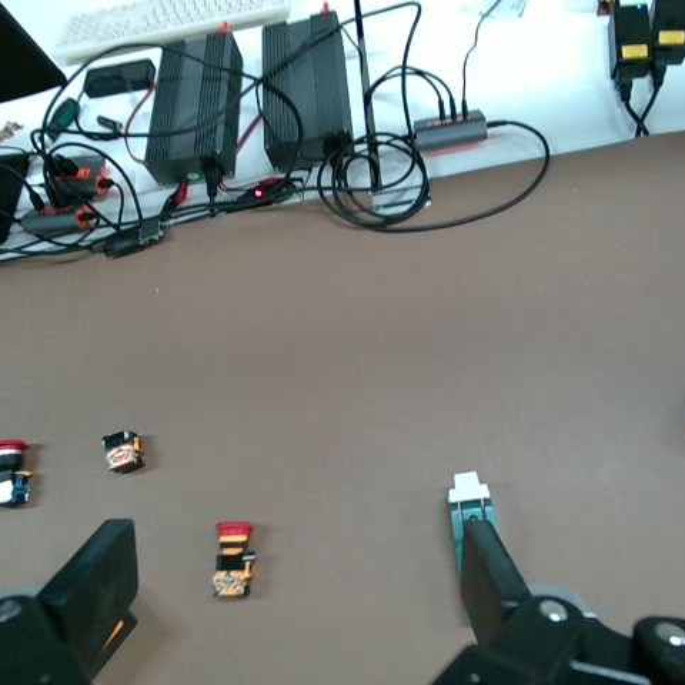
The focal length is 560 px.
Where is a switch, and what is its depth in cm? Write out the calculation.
Pixel: (471, 504)
Edge pixels: (450, 522), (495, 516)
Span in pixels = sqrt((495 - 450)**2 + (522 - 516)**2) = 45 px
Actual span ~ 4.4 cm
Distance from the camera = focal length * actual span / span in pixels = 560 * 4.4 / 45 = 54.8 cm
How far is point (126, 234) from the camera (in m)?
0.79
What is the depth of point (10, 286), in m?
0.82
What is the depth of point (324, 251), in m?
0.73
